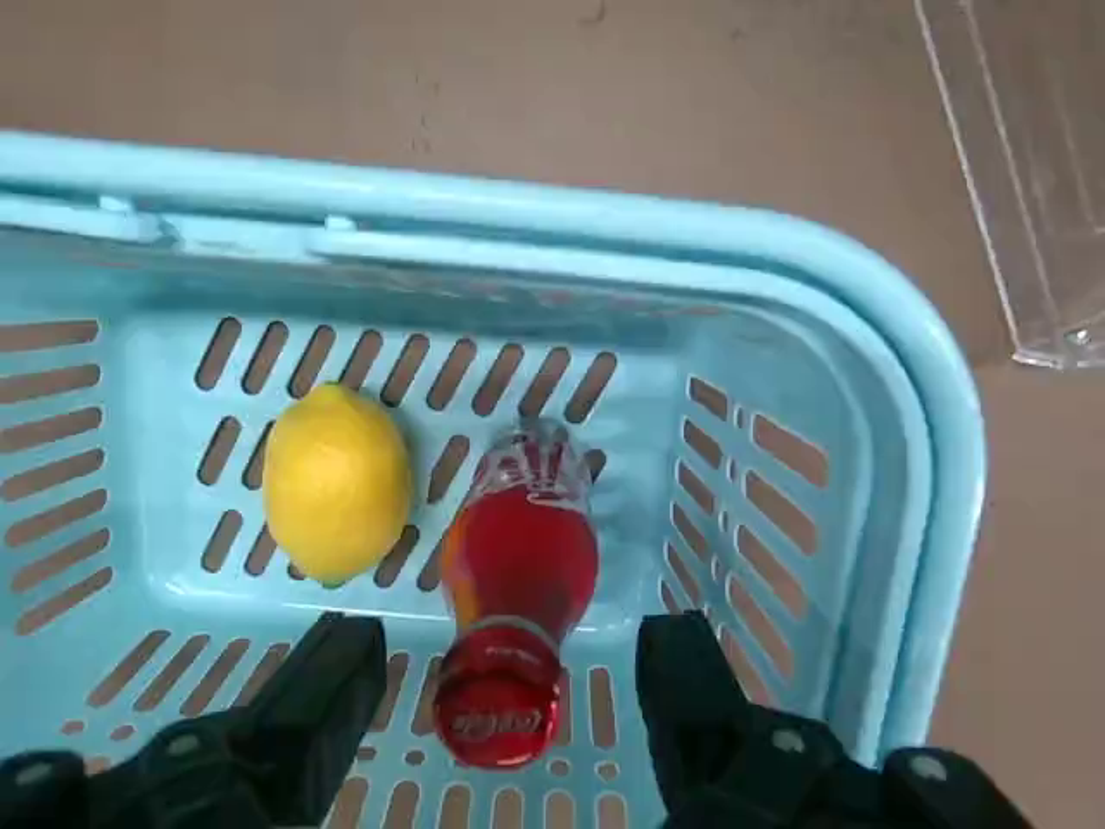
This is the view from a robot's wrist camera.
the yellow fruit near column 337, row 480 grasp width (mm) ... 60
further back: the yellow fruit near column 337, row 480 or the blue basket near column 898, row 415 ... yellow fruit
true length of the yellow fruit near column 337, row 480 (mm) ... 85
